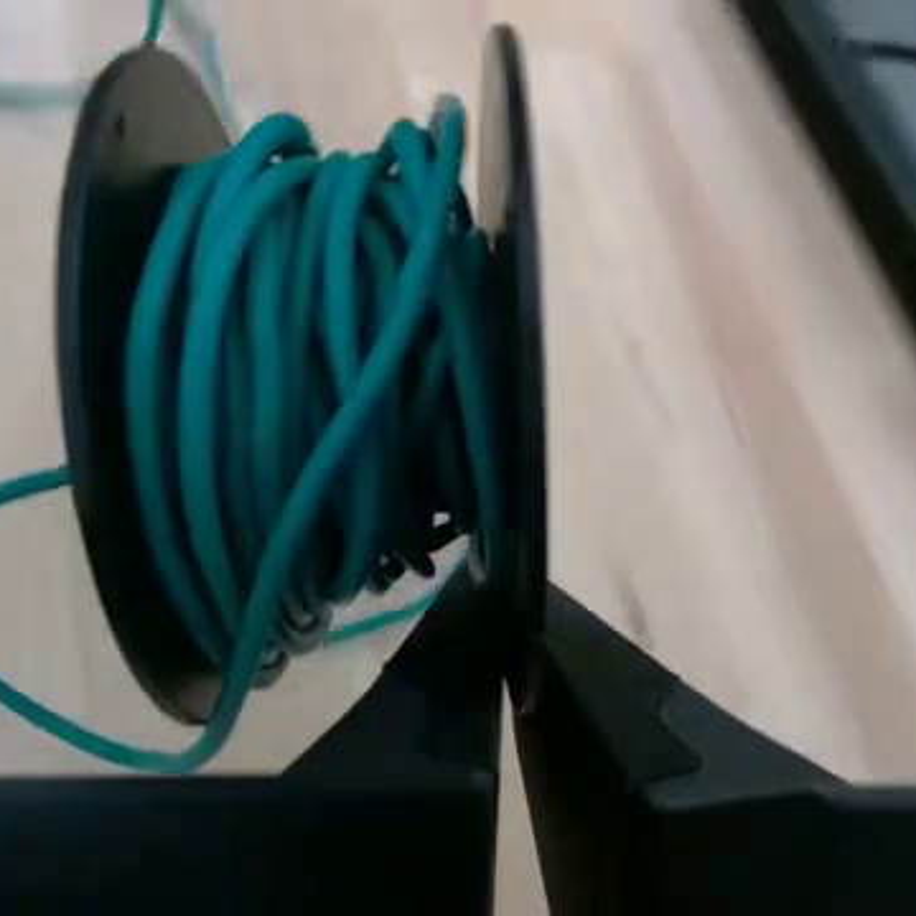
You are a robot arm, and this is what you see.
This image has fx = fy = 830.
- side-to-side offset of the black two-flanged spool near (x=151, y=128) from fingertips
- 1.6 inches to the left
